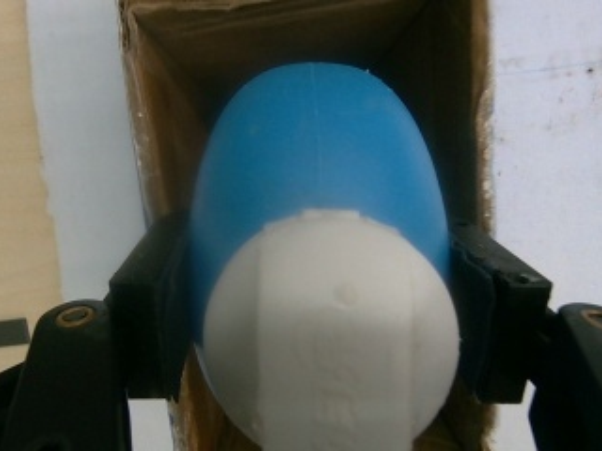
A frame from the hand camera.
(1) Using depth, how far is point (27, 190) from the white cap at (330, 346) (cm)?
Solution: 31.6 centimetres
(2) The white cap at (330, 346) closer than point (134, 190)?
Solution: Yes
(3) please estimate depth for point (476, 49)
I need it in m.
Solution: 0.114 metres
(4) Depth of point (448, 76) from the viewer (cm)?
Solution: 12.8 centimetres
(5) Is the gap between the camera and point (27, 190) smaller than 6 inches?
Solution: No
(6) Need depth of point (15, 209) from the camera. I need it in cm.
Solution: 29.3 centimetres
